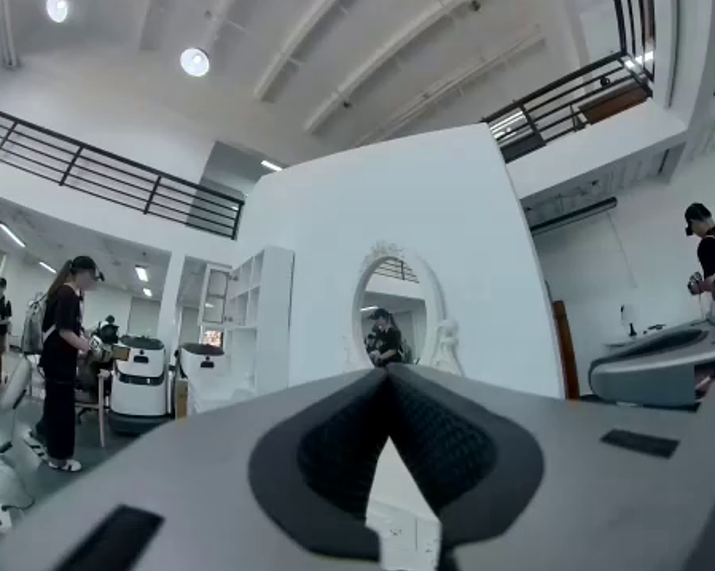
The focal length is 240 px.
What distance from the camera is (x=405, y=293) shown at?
109.1cm

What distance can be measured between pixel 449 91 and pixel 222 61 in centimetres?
483.8

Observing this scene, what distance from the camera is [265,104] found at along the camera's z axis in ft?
15.034

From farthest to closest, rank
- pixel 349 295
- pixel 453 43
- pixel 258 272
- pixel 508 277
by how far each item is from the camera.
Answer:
pixel 453 43 → pixel 258 272 → pixel 349 295 → pixel 508 277

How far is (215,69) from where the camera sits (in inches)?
132.39

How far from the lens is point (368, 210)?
4.475 feet

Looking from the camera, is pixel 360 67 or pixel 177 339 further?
pixel 360 67

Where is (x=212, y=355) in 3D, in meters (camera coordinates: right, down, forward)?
(-1.704, 0.860, 2.669)

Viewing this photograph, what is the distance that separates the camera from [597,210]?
6.404ft

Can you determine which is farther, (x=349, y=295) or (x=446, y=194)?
(x=349, y=295)

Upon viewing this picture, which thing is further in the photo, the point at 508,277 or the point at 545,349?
the point at 508,277

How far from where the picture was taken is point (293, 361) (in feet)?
5.733

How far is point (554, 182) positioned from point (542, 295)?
1.873 meters

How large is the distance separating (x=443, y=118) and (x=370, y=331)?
17.180ft

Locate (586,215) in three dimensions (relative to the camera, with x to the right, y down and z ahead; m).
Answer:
(2.769, -0.752, 2.059)

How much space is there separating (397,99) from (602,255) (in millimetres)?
5067

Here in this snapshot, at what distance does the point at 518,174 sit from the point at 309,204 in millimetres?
2092

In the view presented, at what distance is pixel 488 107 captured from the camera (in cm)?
352.6

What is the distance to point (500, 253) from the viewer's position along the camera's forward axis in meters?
0.756

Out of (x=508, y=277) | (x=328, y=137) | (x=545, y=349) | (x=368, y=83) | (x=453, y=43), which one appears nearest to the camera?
(x=545, y=349)

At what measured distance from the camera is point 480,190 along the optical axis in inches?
32.98

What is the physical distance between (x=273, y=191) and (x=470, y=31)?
472.9 cm

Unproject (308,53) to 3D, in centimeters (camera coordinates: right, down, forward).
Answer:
(-110.5, -439.2, 331.8)
